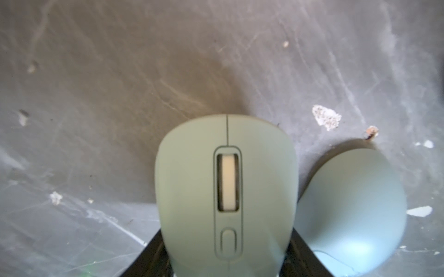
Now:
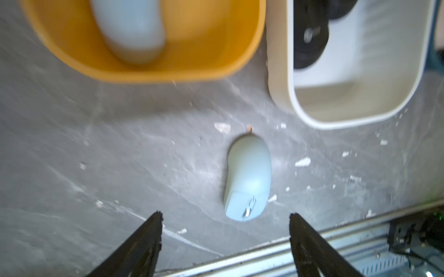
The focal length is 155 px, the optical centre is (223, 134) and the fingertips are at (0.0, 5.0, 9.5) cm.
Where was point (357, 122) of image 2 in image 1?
out of view
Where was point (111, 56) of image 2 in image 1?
out of view
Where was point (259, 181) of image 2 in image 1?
[370, 246]
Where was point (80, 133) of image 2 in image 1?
[16, 40]
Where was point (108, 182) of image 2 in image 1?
[76, 165]
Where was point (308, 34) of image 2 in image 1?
out of view
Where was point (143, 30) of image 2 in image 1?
out of view
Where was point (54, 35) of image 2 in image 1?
out of view
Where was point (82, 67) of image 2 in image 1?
out of view
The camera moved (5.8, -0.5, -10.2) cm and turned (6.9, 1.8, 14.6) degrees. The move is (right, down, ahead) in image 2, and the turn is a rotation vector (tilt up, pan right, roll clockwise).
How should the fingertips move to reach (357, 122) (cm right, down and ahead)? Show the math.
In image 1: out of view, so can't triangulate
Depth ~ 16.2 cm
Right of the camera ~ 14.0 cm
Down from the camera ~ -1.1 cm
From the fingertips = (right, down, depth) - fingertips = (14.0, -1.1, 16.2) - (0.0, 5.0, 9.5) = (14.0, -6.1, 6.7) cm
Between the fingers? no
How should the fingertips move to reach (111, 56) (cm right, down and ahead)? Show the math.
In image 1: out of view, so can't triangulate
Depth ~ 15.4 cm
Right of the camera ~ -11.1 cm
Down from the camera ~ -7.3 cm
From the fingertips = (right, down, depth) - fingertips = (-11.1, -7.3, 15.4) - (0.0, 5.0, 9.5) = (-11.1, -12.3, 5.9) cm
Between the fingers? no
